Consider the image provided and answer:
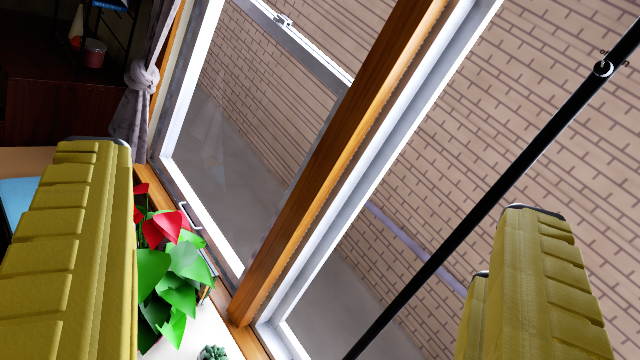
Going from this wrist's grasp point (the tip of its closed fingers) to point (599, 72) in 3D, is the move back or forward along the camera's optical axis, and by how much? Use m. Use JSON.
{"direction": "forward", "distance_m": 0.251}

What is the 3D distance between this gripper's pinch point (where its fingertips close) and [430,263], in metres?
0.454

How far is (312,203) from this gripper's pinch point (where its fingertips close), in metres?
0.910

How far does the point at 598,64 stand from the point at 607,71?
10 millimetres

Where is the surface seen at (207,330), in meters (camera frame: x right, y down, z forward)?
(-0.284, 0.380, 1.034)

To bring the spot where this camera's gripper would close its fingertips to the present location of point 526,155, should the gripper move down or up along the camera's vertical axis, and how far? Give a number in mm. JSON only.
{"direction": "up", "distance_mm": 44}

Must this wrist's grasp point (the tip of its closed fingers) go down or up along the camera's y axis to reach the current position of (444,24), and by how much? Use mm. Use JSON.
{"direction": "up", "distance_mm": 331}

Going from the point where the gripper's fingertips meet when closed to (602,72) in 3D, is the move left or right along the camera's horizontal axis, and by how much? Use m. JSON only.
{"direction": "right", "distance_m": 0.275}

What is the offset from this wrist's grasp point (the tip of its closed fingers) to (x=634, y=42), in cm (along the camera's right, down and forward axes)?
(30.7, -14.9, 25.1)

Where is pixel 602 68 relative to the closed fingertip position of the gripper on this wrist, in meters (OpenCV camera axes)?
(0.275, -0.123, 0.249)

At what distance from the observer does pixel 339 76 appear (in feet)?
3.456

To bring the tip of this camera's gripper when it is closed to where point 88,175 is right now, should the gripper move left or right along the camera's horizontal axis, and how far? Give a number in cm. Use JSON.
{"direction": "left", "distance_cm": 5.8}

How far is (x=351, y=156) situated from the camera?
1013mm

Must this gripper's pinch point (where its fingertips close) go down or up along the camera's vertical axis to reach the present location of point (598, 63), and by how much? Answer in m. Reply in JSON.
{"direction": "up", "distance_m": 0.128}

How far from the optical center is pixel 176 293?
2.656ft

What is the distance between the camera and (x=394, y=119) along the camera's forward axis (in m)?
0.972

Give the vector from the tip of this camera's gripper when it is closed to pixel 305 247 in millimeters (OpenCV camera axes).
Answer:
(-39, 176, 1017)

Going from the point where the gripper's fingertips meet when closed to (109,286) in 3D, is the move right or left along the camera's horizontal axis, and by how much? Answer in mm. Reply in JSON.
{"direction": "left", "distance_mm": 38}
